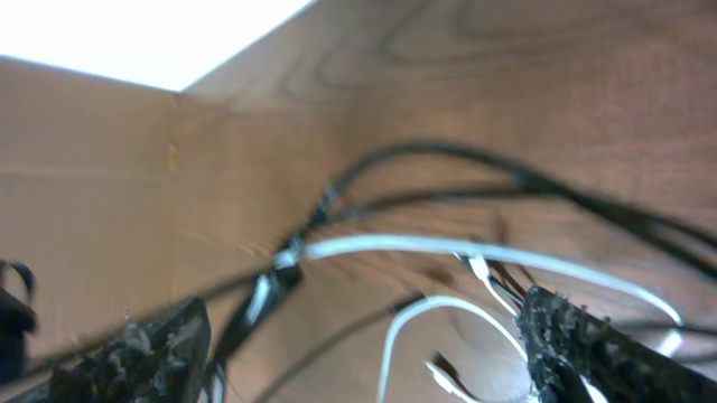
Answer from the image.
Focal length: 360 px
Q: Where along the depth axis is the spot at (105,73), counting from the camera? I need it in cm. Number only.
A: 79.3
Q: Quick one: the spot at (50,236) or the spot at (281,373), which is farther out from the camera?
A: spot at (50,236)
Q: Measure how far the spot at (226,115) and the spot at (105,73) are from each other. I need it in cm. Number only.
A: 35.9
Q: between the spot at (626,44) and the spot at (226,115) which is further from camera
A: spot at (226,115)
